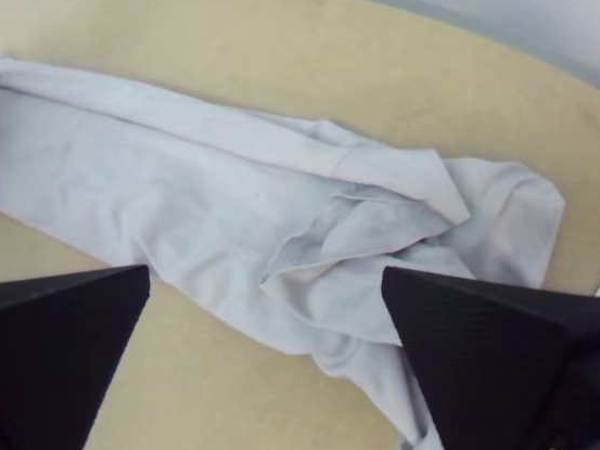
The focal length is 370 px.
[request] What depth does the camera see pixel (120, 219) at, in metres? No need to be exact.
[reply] I'd say 0.27 metres.
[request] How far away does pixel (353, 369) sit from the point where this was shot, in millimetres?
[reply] It's roughly 238 millimetres from the lens.
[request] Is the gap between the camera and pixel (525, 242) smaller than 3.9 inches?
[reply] no
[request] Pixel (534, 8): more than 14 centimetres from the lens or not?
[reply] yes
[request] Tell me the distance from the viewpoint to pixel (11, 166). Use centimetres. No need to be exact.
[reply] I'd say 28 centimetres.
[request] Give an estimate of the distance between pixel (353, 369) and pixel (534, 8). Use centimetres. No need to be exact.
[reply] 37 centimetres
